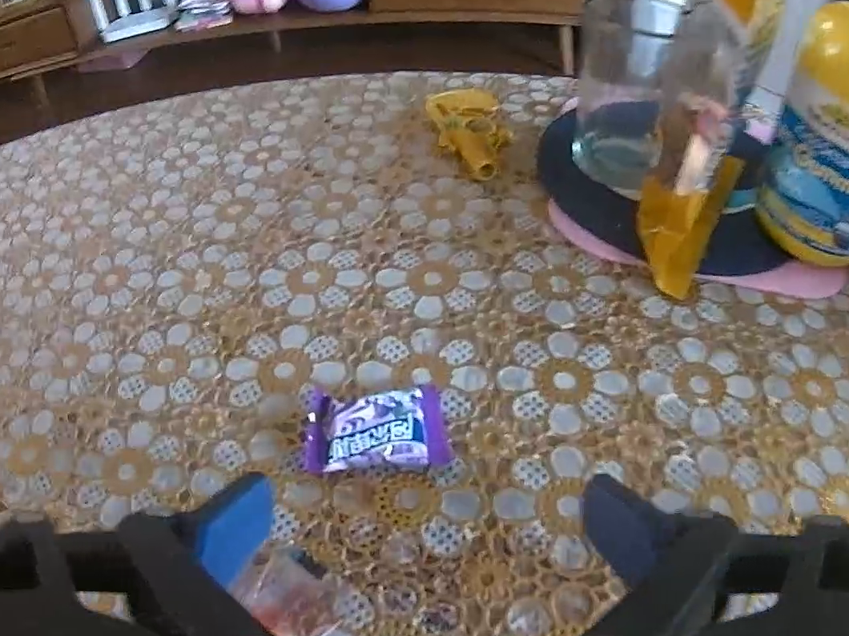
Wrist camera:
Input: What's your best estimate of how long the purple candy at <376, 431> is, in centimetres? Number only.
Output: 4.4
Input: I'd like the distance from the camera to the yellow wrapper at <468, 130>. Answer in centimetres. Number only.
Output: 28.1
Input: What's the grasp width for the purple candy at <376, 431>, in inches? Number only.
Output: 0.9
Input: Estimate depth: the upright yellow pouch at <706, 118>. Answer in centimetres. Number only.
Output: 17.6
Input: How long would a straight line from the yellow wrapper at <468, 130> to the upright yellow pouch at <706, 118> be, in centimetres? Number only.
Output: 13.2
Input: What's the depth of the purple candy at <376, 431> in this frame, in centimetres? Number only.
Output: 17.9
